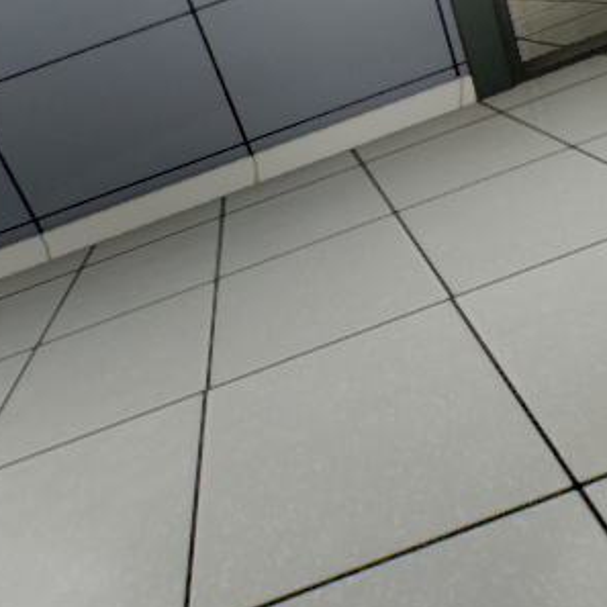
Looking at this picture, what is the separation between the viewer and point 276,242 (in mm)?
1817

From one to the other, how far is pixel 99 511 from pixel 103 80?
1574 millimetres

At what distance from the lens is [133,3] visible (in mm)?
2077

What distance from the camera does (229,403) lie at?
48.6 inches

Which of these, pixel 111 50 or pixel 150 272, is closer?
pixel 150 272

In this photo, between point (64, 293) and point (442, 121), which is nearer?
point (64, 293)

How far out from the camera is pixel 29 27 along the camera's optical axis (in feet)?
6.85

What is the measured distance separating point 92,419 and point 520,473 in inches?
33.3

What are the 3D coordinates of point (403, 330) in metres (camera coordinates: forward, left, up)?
(1.23, -0.19, -0.04)

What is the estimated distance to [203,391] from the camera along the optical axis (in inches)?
51.2

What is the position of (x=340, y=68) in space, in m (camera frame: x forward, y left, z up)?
(2.23, -0.13, 0.85)

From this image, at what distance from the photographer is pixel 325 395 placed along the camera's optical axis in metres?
1.15

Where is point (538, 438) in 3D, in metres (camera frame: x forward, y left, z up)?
(0.90, -0.31, -0.17)

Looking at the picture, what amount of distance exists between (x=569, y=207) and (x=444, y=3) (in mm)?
1148

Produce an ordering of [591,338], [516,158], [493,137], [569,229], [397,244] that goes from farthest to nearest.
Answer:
1. [493,137]
2. [516,158]
3. [397,244]
4. [569,229]
5. [591,338]

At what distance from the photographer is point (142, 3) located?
208 cm

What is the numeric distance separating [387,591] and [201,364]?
0.69m

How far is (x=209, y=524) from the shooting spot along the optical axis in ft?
3.28

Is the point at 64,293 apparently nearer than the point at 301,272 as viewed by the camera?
No

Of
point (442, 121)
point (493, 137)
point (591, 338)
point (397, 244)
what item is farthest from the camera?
point (442, 121)

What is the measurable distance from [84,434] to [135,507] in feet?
0.96

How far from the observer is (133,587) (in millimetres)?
954

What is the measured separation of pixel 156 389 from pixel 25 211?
1.33m
